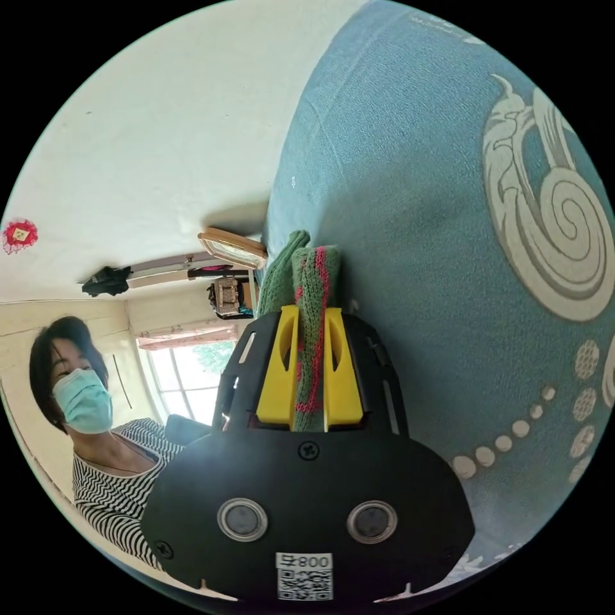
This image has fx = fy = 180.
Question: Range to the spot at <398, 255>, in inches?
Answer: About 5 inches

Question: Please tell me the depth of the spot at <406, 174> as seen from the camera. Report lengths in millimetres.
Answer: About 100 millimetres

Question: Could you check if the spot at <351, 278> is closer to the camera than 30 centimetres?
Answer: Yes

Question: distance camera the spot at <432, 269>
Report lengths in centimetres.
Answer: About 10 centimetres

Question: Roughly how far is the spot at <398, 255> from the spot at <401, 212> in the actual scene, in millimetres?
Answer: About 35 millimetres

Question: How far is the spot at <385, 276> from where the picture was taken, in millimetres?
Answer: About 153 millimetres

